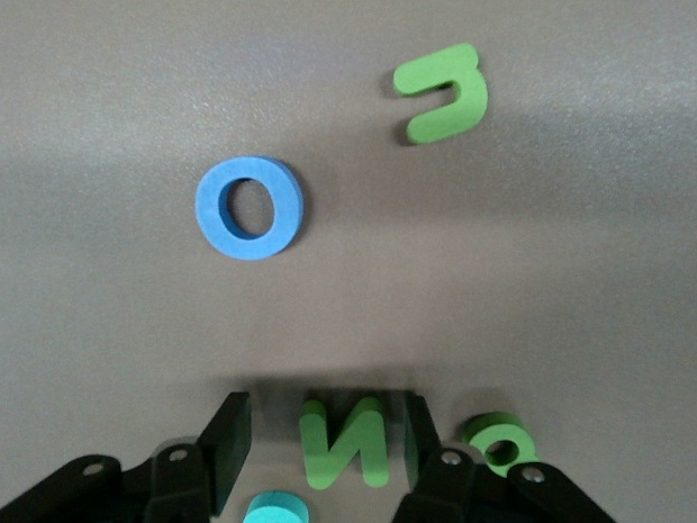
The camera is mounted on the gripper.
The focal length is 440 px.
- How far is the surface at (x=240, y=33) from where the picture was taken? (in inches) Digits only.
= 5.1
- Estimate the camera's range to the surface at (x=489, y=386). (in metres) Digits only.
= 0.150
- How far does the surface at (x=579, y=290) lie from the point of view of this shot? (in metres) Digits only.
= 0.140
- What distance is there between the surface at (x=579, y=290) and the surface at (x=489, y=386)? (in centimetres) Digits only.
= 4.4
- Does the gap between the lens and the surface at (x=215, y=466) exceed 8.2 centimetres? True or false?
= True.
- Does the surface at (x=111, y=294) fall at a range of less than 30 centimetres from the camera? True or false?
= True.
